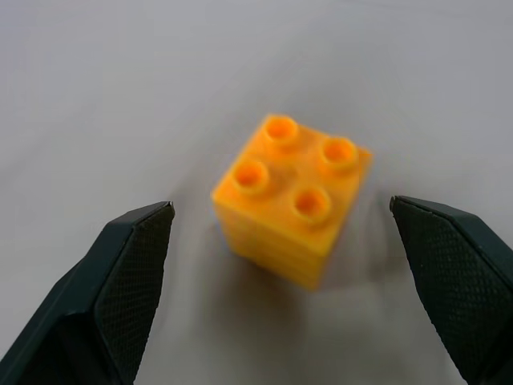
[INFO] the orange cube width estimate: 33 millimetres
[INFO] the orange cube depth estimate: 84 millimetres
